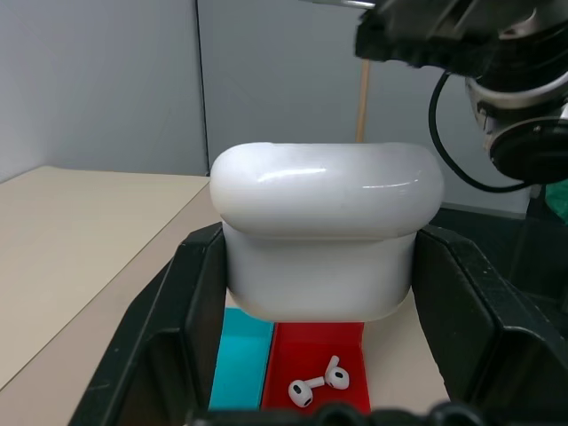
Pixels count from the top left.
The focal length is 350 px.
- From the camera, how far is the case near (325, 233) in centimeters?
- About 7.6 cm.
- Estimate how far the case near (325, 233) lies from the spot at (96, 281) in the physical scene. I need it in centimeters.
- About 40.8 cm.
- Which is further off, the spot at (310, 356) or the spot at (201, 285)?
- The spot at (310, 356).
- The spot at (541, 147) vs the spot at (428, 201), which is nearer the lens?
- The spot at (428, 201).
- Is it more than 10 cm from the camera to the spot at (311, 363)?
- Yes.
